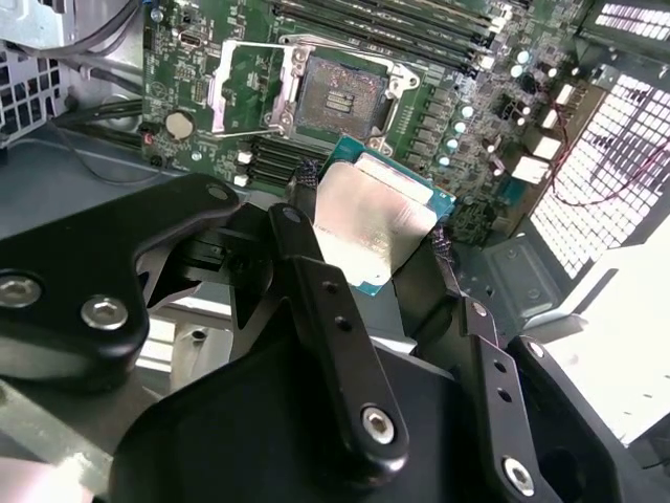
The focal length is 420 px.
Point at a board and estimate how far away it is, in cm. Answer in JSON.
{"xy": [450, 55], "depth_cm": 28.6}
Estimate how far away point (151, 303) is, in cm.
9.4
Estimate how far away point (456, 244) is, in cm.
37.3
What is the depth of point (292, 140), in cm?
32.5
